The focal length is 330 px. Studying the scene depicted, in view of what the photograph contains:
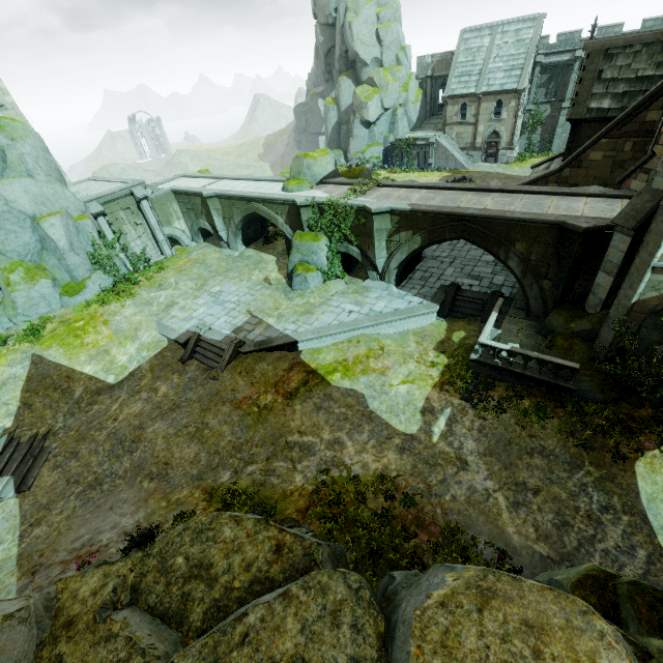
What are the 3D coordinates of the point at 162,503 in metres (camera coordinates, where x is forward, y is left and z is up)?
(12.79, 6.53, -6.65)

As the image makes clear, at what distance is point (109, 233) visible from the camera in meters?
24.5

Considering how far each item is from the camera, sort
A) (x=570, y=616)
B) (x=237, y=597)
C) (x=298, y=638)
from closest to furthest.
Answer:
(x=570, y=616) → (x=298, y=638) → (x=237, y=597)

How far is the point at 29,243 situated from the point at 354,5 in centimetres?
4616

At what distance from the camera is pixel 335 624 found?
142 inches

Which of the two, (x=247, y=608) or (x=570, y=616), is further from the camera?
(x=247, y=608)

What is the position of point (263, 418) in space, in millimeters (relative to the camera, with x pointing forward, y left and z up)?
(15508, 3174, -4047)

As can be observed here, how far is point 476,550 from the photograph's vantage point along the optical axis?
412 inches

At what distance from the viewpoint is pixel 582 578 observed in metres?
6.25

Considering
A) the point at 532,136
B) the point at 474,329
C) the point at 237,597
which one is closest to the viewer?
the point at 237,597

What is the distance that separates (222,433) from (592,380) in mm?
15525

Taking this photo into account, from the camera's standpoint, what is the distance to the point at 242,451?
574 inches

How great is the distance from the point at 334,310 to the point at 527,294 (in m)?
9.95

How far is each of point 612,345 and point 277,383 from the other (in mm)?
14319

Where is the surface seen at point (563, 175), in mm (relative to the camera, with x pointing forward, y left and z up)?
(18922, -13216, 8899)

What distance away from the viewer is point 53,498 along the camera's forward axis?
13.6 meters

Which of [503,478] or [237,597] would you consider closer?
[237,597]

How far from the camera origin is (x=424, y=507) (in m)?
11.7

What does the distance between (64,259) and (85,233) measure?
221cm

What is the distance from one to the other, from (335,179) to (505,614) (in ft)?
77.9

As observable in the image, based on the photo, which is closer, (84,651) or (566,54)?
(84,651)

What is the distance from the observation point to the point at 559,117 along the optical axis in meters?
38.7

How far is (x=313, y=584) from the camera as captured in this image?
3.96 metres
